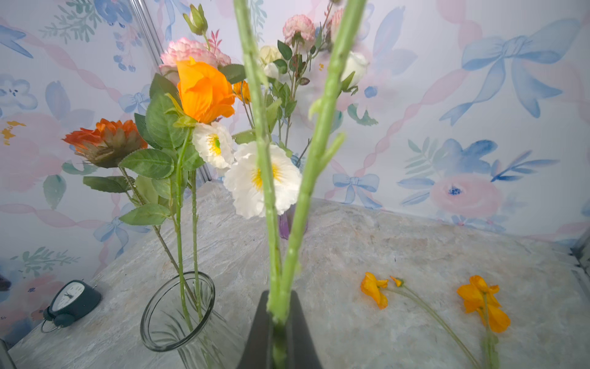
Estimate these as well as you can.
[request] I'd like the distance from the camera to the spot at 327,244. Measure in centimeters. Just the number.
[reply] 58.0
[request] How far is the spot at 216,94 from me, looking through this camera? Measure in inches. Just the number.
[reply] 8.7
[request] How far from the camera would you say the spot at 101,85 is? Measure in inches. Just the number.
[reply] 24.7
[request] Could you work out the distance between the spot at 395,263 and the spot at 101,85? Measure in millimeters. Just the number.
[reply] 952
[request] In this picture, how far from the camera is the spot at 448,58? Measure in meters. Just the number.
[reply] 0.423
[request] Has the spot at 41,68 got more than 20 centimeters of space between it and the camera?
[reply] Yes.
